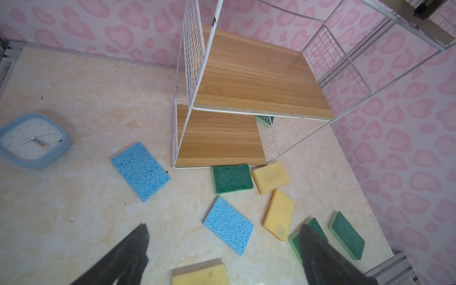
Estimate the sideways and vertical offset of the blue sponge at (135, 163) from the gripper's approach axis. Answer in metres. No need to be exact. 0.21 metres left and 0.13 metres down
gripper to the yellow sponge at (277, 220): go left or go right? right
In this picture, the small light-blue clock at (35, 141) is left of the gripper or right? left
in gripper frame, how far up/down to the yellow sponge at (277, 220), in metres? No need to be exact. 0.30 metres down
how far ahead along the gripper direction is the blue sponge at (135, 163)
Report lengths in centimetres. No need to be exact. ~26 centimetres
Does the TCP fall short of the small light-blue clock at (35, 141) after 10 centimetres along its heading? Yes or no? yes
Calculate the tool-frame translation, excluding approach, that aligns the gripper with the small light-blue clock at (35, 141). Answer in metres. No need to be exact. 0.37 metres left and 0.05 metres down
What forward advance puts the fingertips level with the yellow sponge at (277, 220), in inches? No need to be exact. ~10 inches
